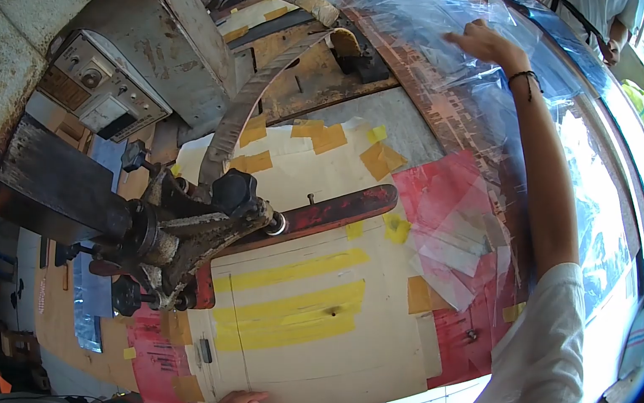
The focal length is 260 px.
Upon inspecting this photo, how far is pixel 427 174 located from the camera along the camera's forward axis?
1.075ft

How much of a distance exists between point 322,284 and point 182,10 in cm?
43.2

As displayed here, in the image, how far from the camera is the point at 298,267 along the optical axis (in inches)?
12.47

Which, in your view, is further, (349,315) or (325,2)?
(325,2)

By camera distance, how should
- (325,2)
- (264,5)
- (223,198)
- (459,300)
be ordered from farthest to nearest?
(264,5) > (325,2) > (459,300) > (223,198)

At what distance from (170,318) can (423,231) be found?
0.38 m

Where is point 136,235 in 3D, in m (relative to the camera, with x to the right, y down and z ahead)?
(-0.162, 0.034, 0.184)

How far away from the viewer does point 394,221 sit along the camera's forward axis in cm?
31.7

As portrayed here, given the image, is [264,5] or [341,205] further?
[264,5]

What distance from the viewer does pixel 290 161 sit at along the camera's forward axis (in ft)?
1.21

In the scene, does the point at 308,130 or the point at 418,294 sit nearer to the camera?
the point at 418,294

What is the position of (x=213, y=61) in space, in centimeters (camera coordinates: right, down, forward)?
(-17.3, -22.5, 34.7)

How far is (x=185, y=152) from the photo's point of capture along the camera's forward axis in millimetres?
423

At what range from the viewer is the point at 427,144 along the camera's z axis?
344mm

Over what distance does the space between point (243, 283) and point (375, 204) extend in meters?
0.20

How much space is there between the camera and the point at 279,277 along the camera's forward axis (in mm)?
317

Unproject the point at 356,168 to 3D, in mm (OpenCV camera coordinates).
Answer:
(47, -45, 349)

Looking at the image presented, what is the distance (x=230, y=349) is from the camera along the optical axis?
0.29 metres

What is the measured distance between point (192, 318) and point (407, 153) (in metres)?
0.38

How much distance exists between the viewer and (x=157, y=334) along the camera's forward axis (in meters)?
0.31

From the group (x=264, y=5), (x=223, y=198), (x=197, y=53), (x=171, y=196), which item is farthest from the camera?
(x=264, y=5)

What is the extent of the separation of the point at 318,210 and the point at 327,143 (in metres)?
0.13

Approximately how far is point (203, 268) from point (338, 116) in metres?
0.29
